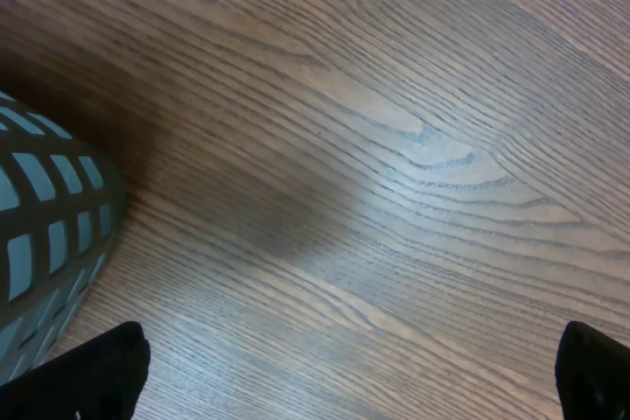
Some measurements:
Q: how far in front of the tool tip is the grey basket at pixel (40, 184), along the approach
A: About 6 cm.
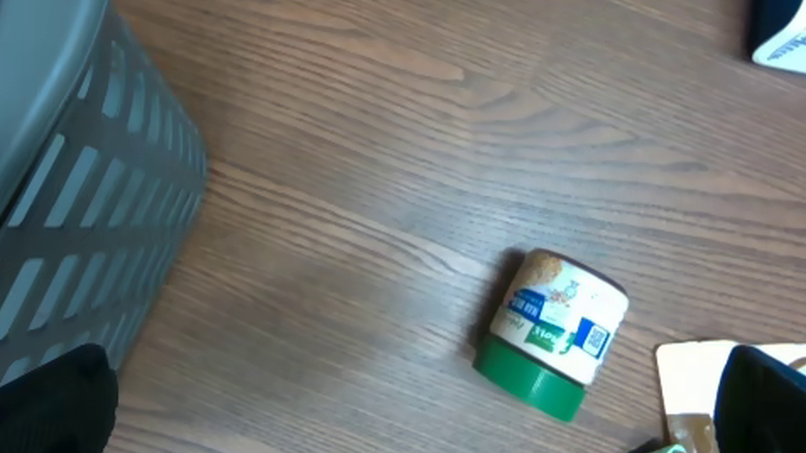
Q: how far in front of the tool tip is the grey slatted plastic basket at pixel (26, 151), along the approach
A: About 2 cm.
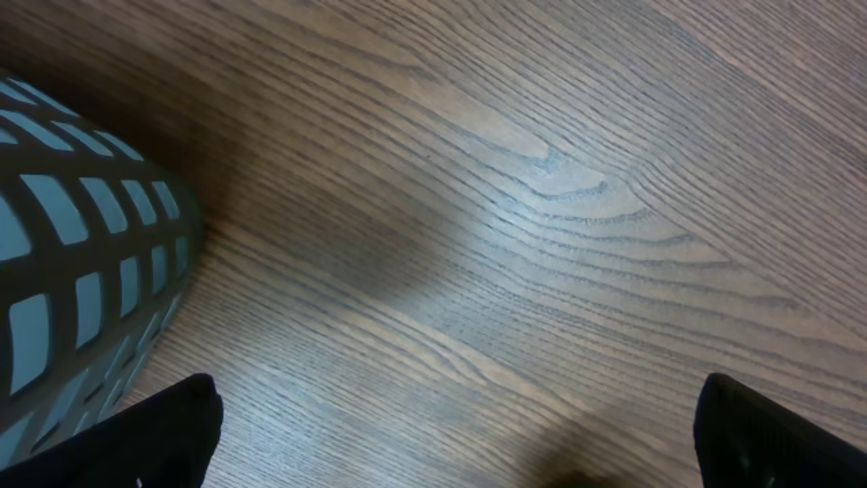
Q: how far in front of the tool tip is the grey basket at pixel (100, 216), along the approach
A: About 5 cm.
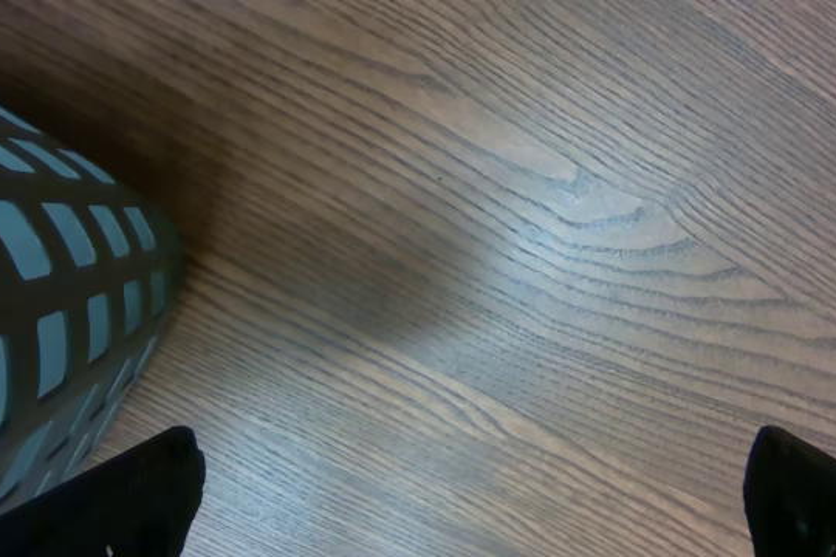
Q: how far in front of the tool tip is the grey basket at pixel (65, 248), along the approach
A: About 5 cm.
